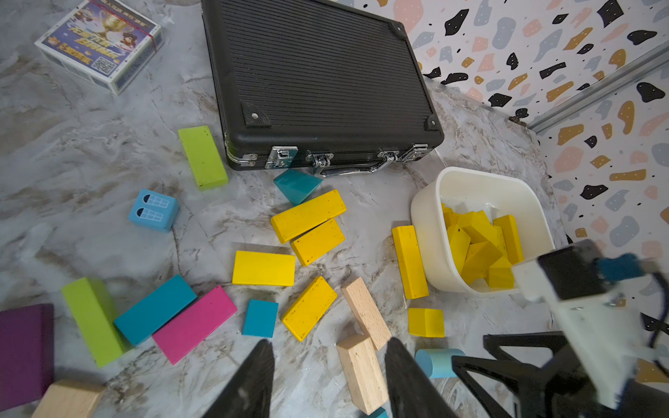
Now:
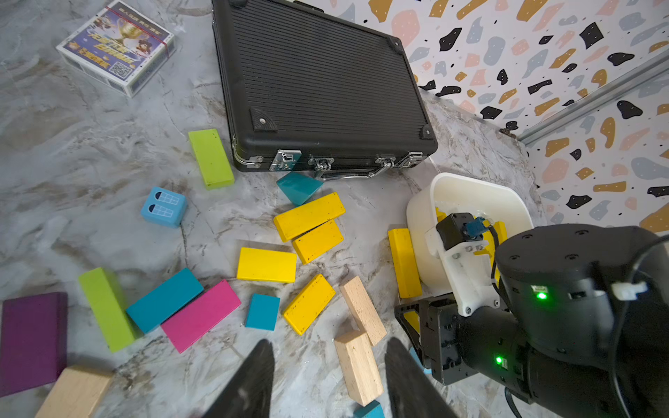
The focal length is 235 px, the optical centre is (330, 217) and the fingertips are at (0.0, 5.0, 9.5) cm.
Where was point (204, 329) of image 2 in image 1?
[198, 338]
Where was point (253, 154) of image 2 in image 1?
[246, 152]
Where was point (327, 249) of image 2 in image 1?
[327, 249]
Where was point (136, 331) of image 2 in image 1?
[125, 343]
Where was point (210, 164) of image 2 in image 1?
[202, 163]
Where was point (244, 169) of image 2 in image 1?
[238, 167]
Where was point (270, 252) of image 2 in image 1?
[267, 255]
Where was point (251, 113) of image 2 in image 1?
[243, 108]
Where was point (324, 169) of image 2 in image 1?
[323, 165]
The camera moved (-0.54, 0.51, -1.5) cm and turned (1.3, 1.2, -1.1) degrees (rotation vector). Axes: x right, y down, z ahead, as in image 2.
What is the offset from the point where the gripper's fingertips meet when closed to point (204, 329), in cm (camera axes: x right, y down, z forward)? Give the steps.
Same point in image 1: (198, 338)
Lens distortion: small
Without the rotation = (198, 338) rotated by (-1.3, -1.2, 1.1) degrees = (187, 344)
Shift in x = 187 - 204 = -17 px
Pixels from centre = 187 - 330 = -143 px
Depth = (focal length * move right - pixels from centre * move ahead) / shift = (235 * (-0.54) - (-143) * (-1.5)) / (-17) = (-126.9 - 214.5) / (-17) = -341.4 / (-17) = 20.1 cm
Right of the camera ~ -10.8 cm
Down from the camera ~ 9.0 cm
Offset = (right, down, depth) - fingertips = (-10.8, 9.0, 20.1) - (0.0, 5.0, 9.5) = (-10.8, 4.0, 10.6) cm
Between the fingers? no
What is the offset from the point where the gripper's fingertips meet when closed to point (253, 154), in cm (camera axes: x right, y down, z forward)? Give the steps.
Same point in image 1: (246, 152)
Lens distortion: small
Without the rotation = (246, 152) rotated by (-1.3, -1.2, 1.1) degrees = (242, 156)
Shift in x = 242 - 253 = -11 px
Pixels from centre = 242 - 330 = -88 px
Depth = (focal length * move right - pixels from centre * move ahead) / shift = (235 * (-0.54) - (-88) * (-1.5)) / (-11) = (-126.9 - 132) / (-11) = -258.9 / (-11) = 23.5 cm
Right of the camera ~ -7.7 cm
Down from the camera ~ -5.9 cm
Offset = (right, down, depth) - fingertips = (-7.7, -5.9, 23.5) - (0.0, 5.0, 9.5) = (-7.7, -10.9, 14.0) cm
Between the fingers? no
